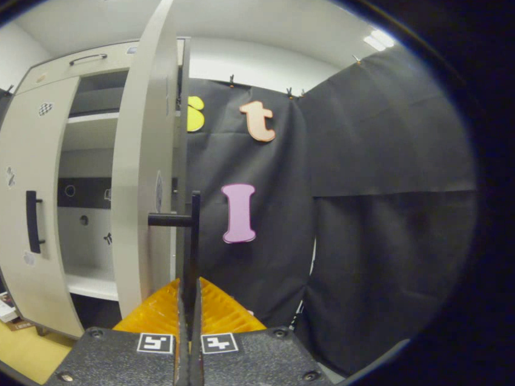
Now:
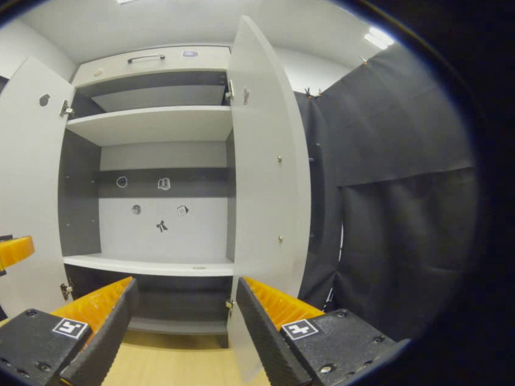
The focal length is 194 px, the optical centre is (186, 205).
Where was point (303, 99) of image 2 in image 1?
[283, 100]
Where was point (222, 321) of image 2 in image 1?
hidden
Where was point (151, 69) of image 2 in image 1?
[91, 71]
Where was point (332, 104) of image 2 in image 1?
[315, 107]
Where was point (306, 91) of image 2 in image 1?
[288, 90]
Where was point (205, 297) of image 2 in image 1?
hidden
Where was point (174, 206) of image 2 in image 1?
hidden
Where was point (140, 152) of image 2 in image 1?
[88, 160]
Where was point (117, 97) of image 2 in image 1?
hidden
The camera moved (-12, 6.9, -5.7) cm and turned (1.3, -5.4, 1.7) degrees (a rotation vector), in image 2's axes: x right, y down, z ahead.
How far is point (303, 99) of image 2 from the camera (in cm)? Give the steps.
Match in image 1: (283, 100)
Lens distortion: too large to triangulate
Depth by eye ≈ 92.2 cm
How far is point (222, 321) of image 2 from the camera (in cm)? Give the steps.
Match in image 1: hidden, so can't triangulate
Depth by eye ≈ 52.0 cm
